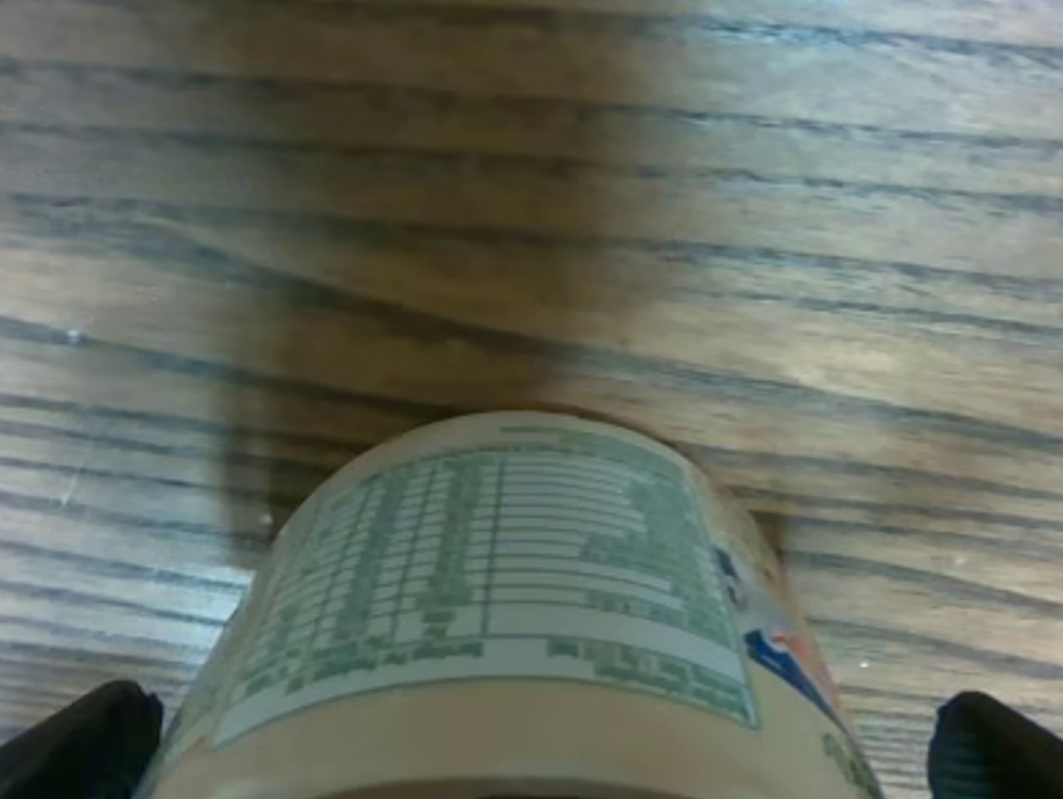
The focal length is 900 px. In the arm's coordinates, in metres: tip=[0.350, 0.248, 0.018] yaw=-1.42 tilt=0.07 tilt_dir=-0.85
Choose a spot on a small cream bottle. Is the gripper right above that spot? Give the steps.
Small cream bottle: pixel (497, 577)
Spot straight below the gripper: (559, 605)
Offset right in the picture: about -0.006 m
Offset up in the picture: about 0.027 m
Picture right, in the arm's axes = (cos(yaw), sin(yaw)) = (cos(-1.42), sin(-1.42)) = (0.150, -0.989)
Picture up, in the arm's axes = (-sin(yaw), cos(yaw)) = (0.989, 0.150)
Move = offset right * picture right + offset up * picture up = -0.006 * (0.150, -0.989) + 0.027 * (0.989, 0.150) = (0.026, 0.010) m
Target = tip + move = (0.350, 0.248) + (0.026, 0.010) = (0.376, 0.258) m
Distance to move = sqrt(0.026^2 + 0.010^2) = 0.028 m
Lined up (within 0.02 m)? 0.028 >= 0.02, so no
